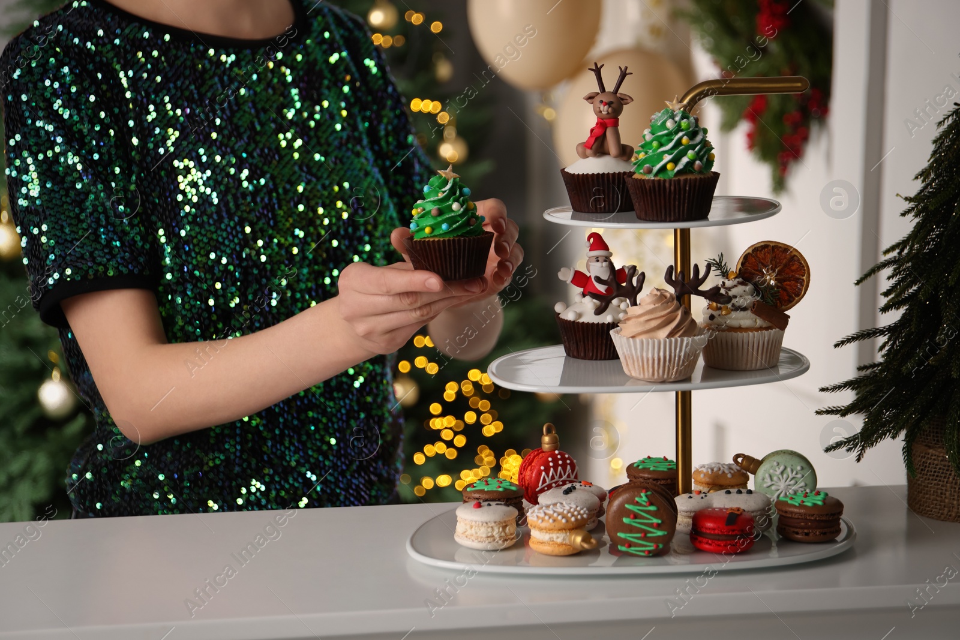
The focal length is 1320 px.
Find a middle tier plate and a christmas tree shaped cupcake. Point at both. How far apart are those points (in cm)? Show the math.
Middle tier plate: at (614, 376), depth: about 92.4 cm
Christmas tree shaped cupcake: at (673, 169), depth: about 95.7 cm
Offset across the image: about 15.5 cm
Depth offset = 95.7 - 92.4 = 3.3 cm
Straight-line distance = sqrt(offset across the image^2 + depth offset^2) = sqrt(15.5^2 + 3.3^2) = 15.8 cm
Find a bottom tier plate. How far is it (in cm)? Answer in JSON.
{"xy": [607, 562], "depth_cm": 86.5}
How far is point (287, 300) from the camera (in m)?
1.091
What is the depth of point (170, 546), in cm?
93.2
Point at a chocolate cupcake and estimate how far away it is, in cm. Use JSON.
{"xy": [596, 302], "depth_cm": 99.2}
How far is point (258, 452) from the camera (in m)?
1.083
